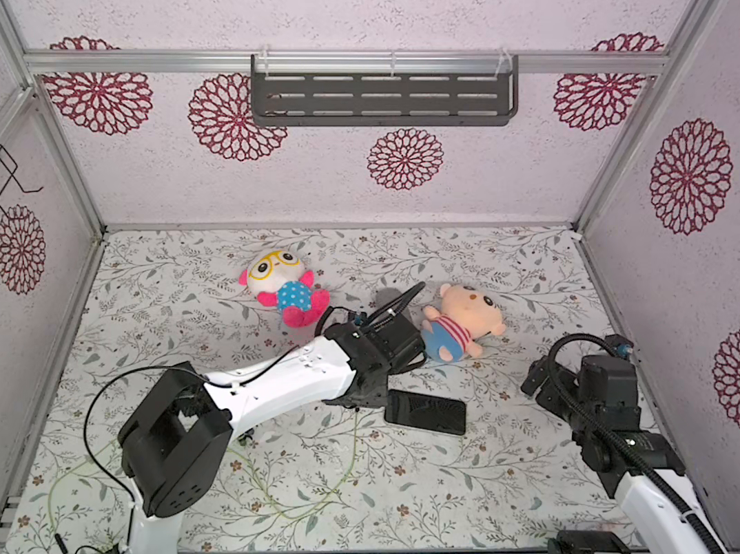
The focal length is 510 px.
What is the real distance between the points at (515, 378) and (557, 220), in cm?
49.4
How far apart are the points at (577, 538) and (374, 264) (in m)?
0.656
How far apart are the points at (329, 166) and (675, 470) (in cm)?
83.6
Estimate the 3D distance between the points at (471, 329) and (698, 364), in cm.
39.6
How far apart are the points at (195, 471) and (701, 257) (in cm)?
93.3
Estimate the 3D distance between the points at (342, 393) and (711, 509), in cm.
74.6
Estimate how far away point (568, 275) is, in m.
1.146
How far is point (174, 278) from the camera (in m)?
1.138
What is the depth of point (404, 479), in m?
0.861
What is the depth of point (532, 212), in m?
1.272
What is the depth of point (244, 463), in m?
0.880
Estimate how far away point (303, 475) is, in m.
0.863
